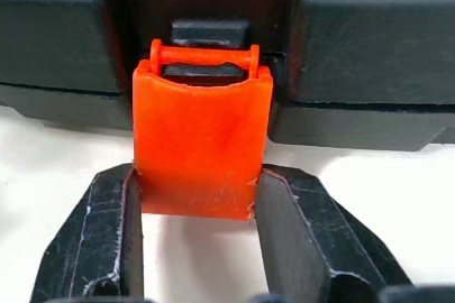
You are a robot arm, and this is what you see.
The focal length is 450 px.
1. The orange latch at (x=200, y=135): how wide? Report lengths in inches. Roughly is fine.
1
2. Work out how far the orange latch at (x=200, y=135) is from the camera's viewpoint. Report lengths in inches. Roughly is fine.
4
